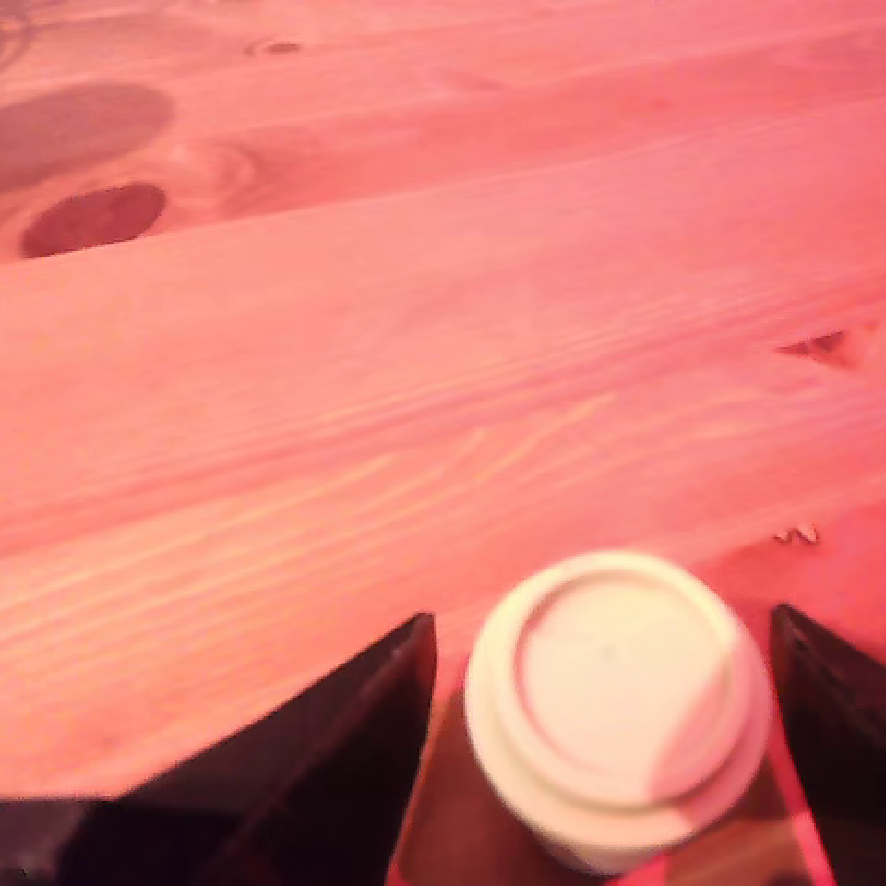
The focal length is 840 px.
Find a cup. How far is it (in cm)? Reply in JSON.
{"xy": [617, 691], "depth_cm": 9.7}
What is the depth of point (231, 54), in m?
0.282
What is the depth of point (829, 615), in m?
0.151
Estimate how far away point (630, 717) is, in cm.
9.5
